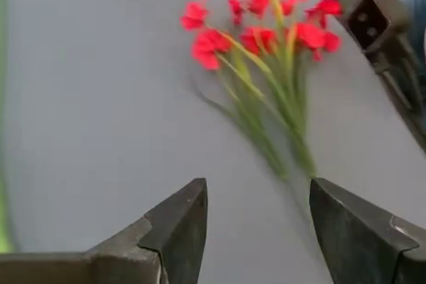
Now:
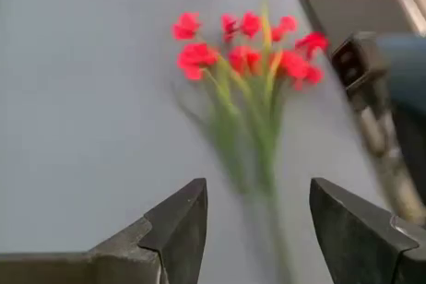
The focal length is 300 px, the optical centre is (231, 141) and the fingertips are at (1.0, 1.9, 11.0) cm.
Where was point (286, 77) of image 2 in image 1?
[304, 49]
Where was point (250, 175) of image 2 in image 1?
[285, 157]
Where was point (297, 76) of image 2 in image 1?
[315, 45]
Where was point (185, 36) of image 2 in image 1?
[194, 26]
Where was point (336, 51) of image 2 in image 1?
[350, 13]
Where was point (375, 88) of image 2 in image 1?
[399, 44]
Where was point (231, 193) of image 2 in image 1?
[269, 177]
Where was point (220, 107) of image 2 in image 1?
[242, 92]
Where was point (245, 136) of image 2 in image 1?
[273, 117]
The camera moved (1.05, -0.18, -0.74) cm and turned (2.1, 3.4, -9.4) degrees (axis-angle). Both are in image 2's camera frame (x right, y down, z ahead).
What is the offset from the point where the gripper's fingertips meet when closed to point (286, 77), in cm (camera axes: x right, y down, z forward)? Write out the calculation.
Match in image 1: (304, 49)
Lens distortion: small, but the point shifts too little to triangulate reliably
Depth: about 30.3 cm
Right of the camera = (x - centre x) * depth / focal length = (286 - 231) * 30.3 / 300 = 5.6 cm
Down from the camera = (y - centre y) * depth / focal length = (77 - 141) * 30.3 / 300 = -6.5 cm
From the fingertips = (right, down, depth) - fingertips = (5.6, -6.5, 30.3) - (1.0, 1.9, 11.0) = (4.6, -8.4, 19.3) cm
Is that point where the fingertips would close? no
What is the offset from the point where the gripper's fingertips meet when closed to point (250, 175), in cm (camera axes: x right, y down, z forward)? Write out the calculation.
Match in image 1: (285, 157)
Lens distortion: small
Without the rotation = (285, 157) rotated by (-2.1, -3.4, 9.4) degrees = (263, 175)
Disparity in x = 263 - 250 = 13 px
Pixels from centre = 263 - 231 = 32 px
Depth = (focal length * move right - pixels from centre * move ahead) / disparity = (300 * 1.05 - 32 * (-0.74)) / 13 = (315 - (-23.68)) / 13 = 338.68 / 13 = 26.1 cm
Right of the camera = (x - centre x) * depth / focal length = (250 - 231) * 26.1 / 300 = 1.7 cm
Down from the camera = (y - centre y) * depth / focal length = (175 - 141) * 26.1 / 300 = 3.0 cm
From the fingertips = (right, down, depth) - fingertips = (1.7, 3.0, 26.1) - (1.0, 1.9, 11.0) = (0.7, 1.1, 15.1) cm
Is that point where the fingertips would close? no
